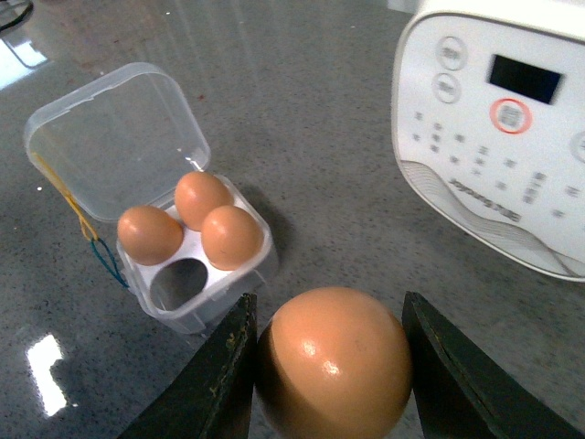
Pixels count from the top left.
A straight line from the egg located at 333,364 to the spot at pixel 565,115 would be 141 mm long.
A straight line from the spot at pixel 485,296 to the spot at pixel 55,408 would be 298 mm long.
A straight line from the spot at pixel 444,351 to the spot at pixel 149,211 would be 237 mm long.
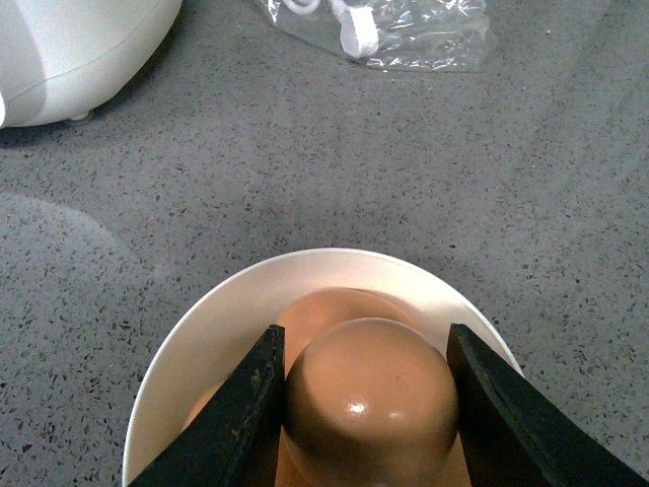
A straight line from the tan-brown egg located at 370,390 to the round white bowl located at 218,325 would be 72 mm long.
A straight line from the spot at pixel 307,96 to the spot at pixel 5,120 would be 166 mm long.
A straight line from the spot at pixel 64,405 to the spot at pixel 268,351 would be 124 mm long.
